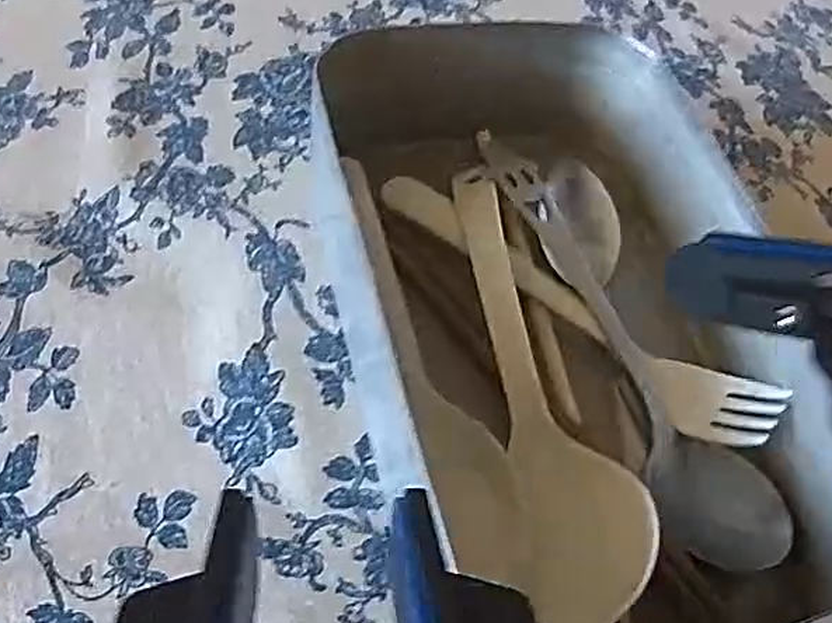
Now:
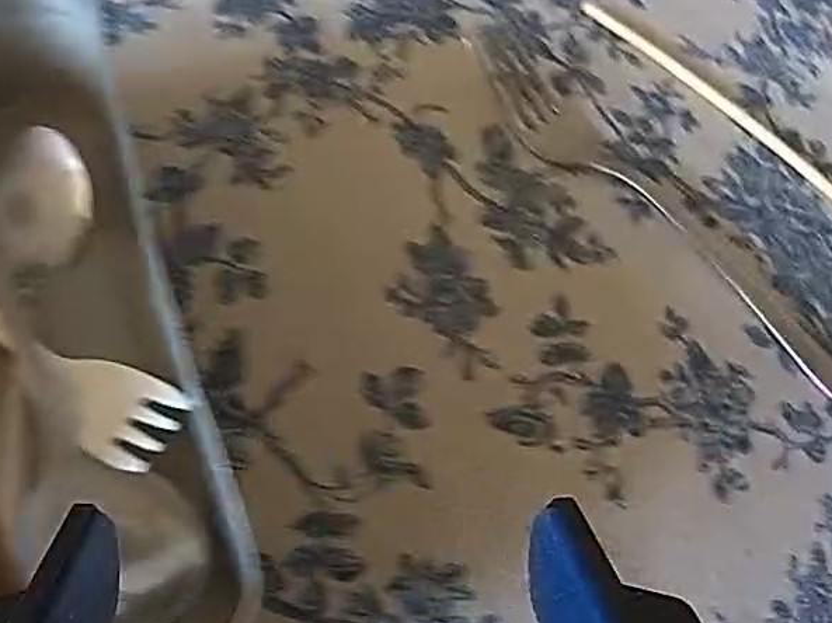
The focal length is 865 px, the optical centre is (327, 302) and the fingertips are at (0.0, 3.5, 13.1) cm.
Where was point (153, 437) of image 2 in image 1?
[756, 420]
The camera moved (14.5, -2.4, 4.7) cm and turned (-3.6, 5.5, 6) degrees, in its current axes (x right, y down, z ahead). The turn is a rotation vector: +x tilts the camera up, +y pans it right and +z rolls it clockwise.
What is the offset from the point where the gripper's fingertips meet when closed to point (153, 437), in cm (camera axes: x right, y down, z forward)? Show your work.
In image 1: (756, 420)
Lens distortion: too large to triangulate
Depth by eye ≈ 20.2 cm
Right of the camera = (x - centre x) · depth / focal length = (153 - 327) · 20.2 / 865 = -4.1 cm
Down from the camera = (y - centre y) · depth / focal length = (437 - 302) · 20.2 / 865 = 3.2 cm
From the fingertips = (right, down, depth) - fingertips = (-4.1, 3.2, 20.2) - (0.0, 3.5, 13.1) = (-4.1, -0.3, 7.1) cm
Between the fingers? no
